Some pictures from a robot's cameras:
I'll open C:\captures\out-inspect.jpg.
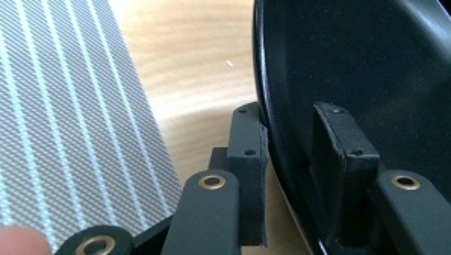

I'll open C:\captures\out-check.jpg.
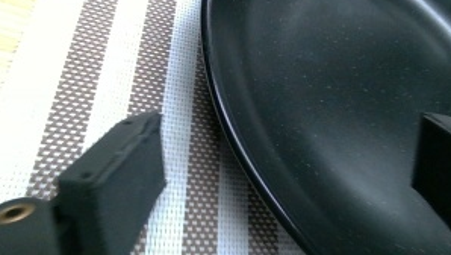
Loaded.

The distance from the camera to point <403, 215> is 12.6 cm.
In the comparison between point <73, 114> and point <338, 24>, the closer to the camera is point <73, 114>.
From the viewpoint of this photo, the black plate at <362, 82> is 16.2 cm away.
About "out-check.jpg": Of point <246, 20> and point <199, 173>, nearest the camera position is point <199, 173>.
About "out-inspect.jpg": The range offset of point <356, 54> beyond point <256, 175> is 10.3 cm.
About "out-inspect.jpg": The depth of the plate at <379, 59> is 18.9 cm.
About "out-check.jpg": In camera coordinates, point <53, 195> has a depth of 10.0 cm.
